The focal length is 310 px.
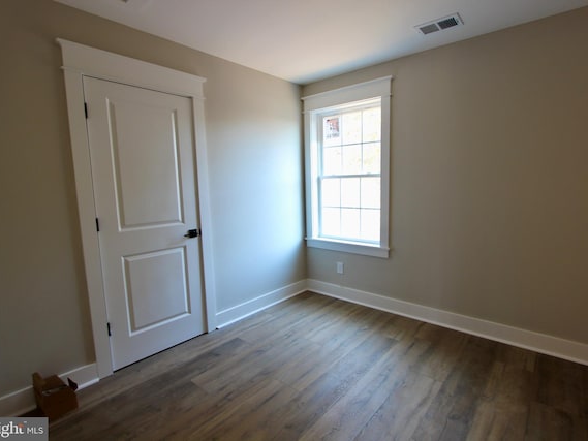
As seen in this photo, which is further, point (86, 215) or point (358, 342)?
point (358, 342)

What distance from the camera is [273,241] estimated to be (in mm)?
3482

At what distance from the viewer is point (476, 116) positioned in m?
2.48

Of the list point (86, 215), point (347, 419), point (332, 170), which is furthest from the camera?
point (332, 170)

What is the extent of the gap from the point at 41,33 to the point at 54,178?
875 mm

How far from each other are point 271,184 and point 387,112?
4.63 ft

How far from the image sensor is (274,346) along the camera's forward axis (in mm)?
2607

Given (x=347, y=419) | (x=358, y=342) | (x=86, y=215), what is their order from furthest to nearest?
(x=358, y=342) → (x=86, y=215) → (x=347, y=419)

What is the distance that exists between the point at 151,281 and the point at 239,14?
2.09 m

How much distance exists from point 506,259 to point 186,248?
8.88 ft

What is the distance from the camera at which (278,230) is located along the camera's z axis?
11.6 feet

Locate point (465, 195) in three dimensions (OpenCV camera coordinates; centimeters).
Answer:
(150, -22, 260)

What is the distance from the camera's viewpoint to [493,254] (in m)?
2.50

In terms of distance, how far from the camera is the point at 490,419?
1700 millimetres

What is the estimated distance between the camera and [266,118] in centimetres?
327

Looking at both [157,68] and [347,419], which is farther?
[157,68]

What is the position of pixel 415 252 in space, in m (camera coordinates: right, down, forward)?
(1.20, 0.31, 2.94)

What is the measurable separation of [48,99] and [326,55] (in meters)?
2.13

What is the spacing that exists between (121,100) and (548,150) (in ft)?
10.4

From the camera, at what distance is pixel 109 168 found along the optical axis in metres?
2.23

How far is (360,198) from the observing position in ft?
11.1

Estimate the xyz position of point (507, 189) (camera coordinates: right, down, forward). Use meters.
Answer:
(1.73, -0.25, 2.39)

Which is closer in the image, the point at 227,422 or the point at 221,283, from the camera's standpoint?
the point at 227,422
